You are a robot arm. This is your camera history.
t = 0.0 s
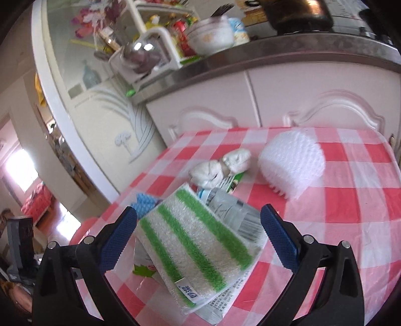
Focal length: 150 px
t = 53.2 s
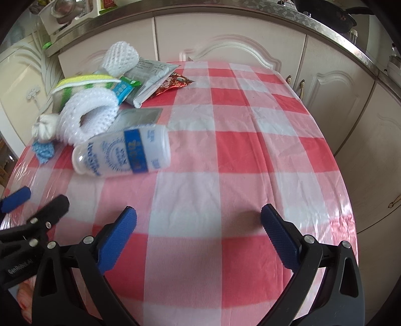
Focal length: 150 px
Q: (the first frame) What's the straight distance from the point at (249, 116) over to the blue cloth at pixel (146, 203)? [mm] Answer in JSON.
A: {"value_mm": 311}
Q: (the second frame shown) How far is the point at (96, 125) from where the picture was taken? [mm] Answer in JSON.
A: {"value_mm": 150}
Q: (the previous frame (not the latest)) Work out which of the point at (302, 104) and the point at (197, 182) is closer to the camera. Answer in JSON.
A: {"value": "point at (197, 182)"}
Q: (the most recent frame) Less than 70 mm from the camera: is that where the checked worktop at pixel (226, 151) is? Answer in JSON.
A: {"value": false}
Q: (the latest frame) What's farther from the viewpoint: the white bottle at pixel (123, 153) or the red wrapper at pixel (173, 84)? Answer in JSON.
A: {"value": "red wrapper"}
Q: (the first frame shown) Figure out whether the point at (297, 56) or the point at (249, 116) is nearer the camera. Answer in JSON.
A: {"value": "point at (297, 56)"}
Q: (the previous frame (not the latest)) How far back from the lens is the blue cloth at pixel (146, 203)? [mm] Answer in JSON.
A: {"value_mm": 206}
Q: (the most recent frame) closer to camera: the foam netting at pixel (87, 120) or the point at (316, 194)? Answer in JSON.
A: {"value": "point at (316, 194)"}
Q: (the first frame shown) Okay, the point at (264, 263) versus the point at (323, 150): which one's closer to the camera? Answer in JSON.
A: {"value": "point at (264, 263)"}
